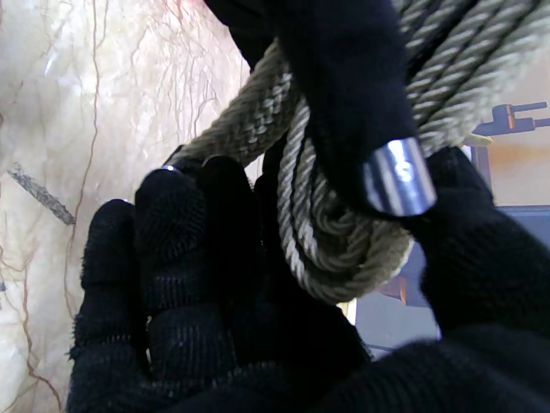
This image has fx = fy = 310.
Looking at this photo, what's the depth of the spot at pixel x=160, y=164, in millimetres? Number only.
290

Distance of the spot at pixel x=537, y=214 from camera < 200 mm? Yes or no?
no

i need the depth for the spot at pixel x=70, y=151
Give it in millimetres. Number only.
207

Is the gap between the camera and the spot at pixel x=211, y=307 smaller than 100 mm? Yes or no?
yes

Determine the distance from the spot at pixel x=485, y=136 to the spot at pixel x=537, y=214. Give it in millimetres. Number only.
118

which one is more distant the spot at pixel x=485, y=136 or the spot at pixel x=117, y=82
spot at pixel x=485, y=136

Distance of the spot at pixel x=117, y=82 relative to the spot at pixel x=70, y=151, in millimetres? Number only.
73

